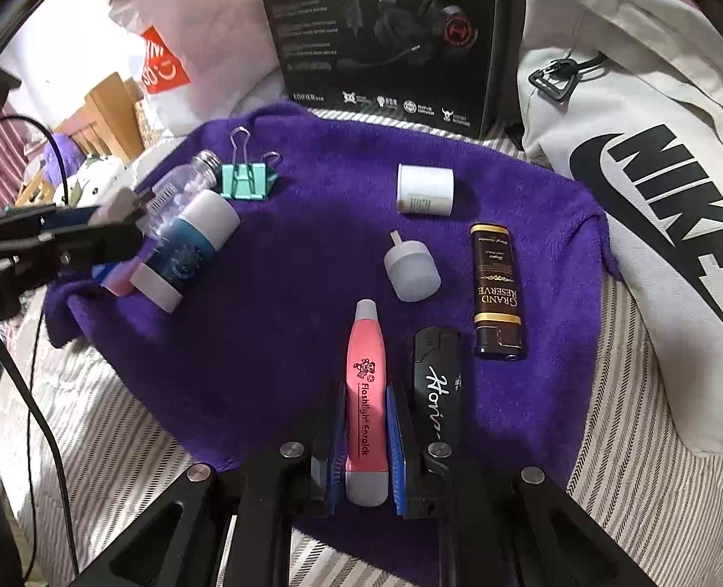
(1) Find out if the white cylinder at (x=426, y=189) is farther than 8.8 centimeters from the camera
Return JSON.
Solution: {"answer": true}
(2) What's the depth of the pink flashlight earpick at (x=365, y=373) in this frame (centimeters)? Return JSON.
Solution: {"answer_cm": 12.0}
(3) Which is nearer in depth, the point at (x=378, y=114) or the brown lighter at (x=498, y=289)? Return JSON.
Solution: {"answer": "brown lighter at (x=498, y=289)"}
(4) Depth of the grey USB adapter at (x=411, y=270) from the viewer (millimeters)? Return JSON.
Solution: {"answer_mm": 135}
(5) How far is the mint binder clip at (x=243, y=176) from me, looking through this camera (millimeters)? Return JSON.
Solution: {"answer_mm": 199}
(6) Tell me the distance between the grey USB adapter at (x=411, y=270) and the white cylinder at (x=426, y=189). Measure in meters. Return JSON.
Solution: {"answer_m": 0.054}
